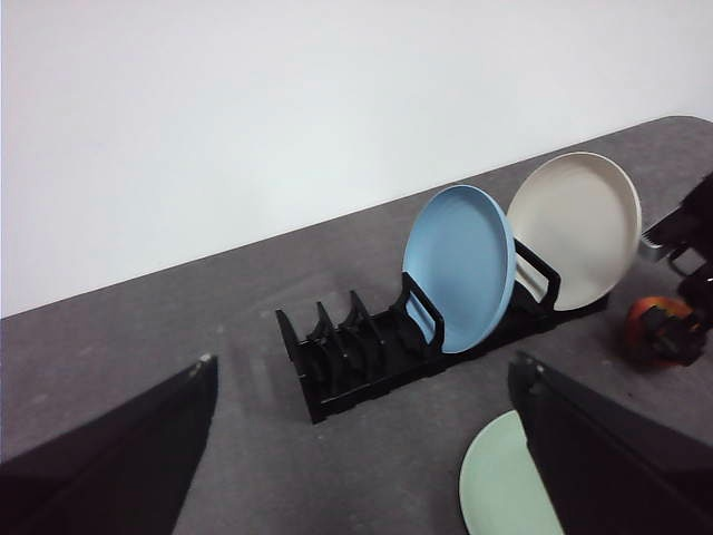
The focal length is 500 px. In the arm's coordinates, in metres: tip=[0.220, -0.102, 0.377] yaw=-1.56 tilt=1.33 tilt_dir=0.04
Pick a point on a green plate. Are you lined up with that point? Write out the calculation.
Green plate: pixel (501, 480)
Spot straight below the gripper: below the picture
Error right in the picture ≈ 0.091 m
Error up in the picture ≈ 0.196 m
Picture right, in the arm's axes = (cos(yaw), sin(yaw)) = (cos(-1.56), sin(-1.56)) = (0.011, -1.000)
Picture up, in the arm's axes = (-sin(yaw), cos(yaw)) = (1.000, 0.011)
Move = error right · picture right + error up · picture up = 0.091 · (0.011, -1.000) + 0.196 · (1.000, 0.011) = (0.197, -0.089) m
Goal = tip + move = (0.220, -0.102) + (0.197, -0.089) = (0.417, -0.191) m
Distance to move = √(0.197² + (-0.089)²) = 0.216 m
Lined up (within 0.02 m)? 0.216 ≥ 0.02, so no
